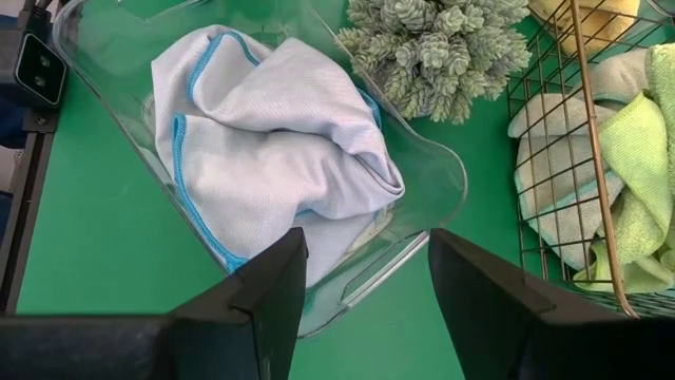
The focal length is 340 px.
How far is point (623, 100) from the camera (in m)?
0.289
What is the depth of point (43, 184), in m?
0.283
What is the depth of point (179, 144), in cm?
22.8
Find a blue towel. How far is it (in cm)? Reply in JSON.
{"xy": [275, 138], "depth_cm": 26.7}
